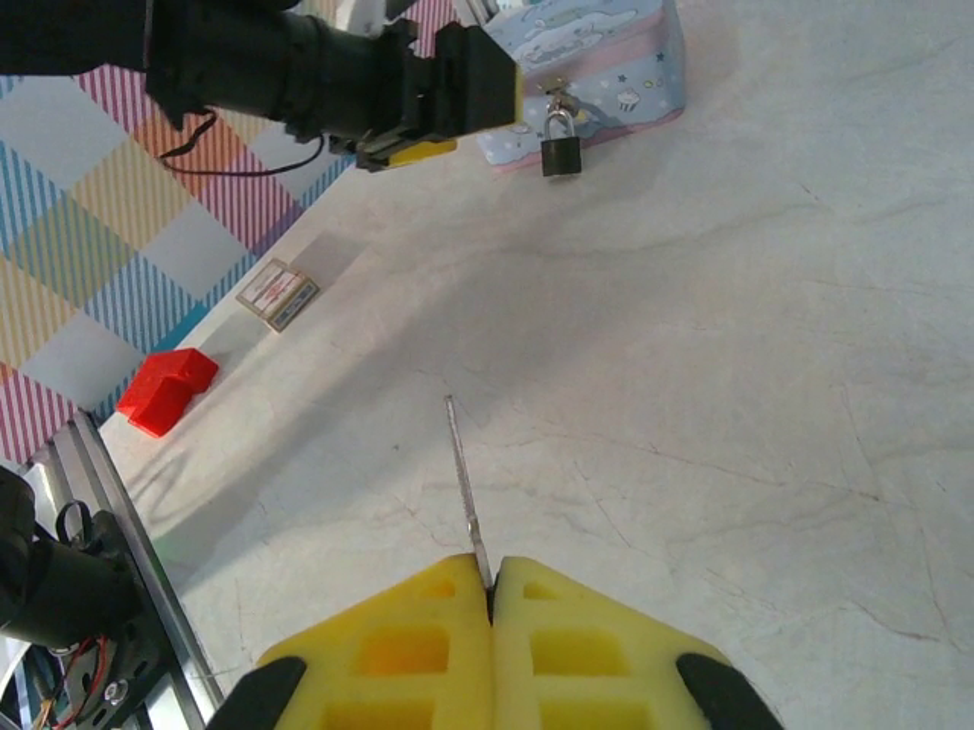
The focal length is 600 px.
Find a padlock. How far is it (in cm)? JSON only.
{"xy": [559, 152], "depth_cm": 47.3}
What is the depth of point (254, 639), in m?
0.36
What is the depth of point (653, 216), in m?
0.41
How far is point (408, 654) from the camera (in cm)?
7.3
